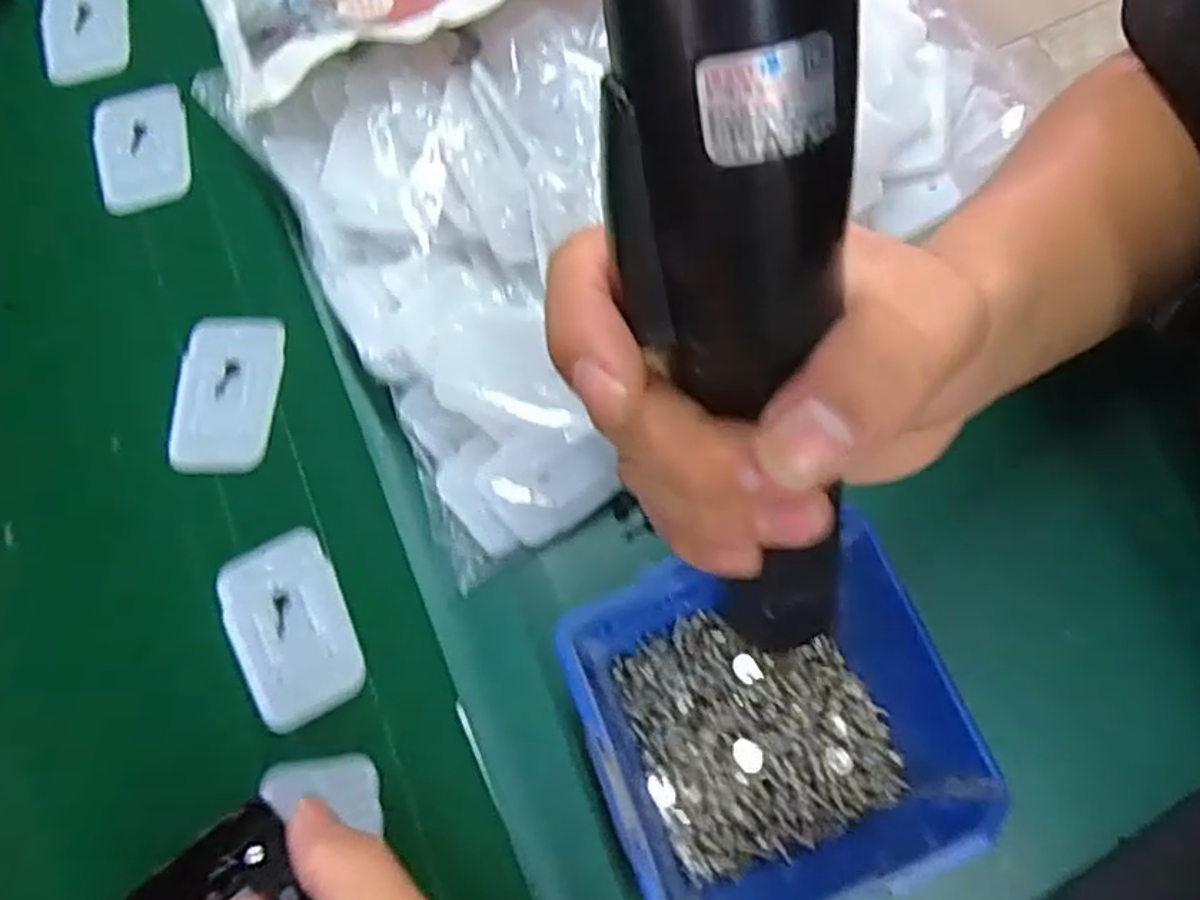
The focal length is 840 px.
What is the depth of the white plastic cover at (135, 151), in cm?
42.8
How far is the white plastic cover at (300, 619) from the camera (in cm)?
34.0
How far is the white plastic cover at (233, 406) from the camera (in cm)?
38.0
